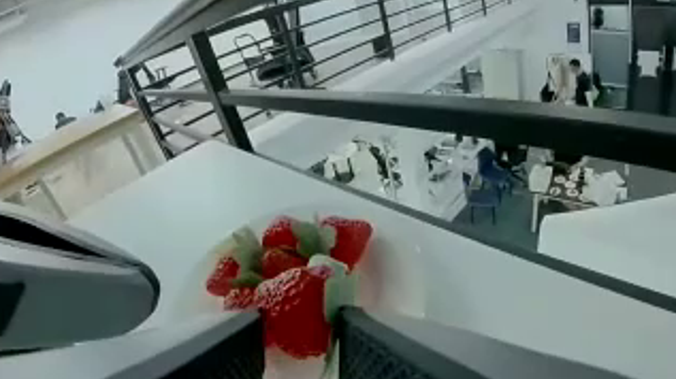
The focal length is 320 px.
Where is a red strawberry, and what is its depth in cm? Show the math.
Location: (297, 328)
Edges: (263, 314), (323, 314)
Span in the image = 323 - 263 = 60 px
Physical span ≈ 1.9 cm
Distance from the camera = focal length · physical span / span in the image = 320 · 1.9 / 60 = 10.1 cm
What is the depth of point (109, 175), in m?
3.286
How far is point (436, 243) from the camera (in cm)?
18.9
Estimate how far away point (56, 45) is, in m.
5.313
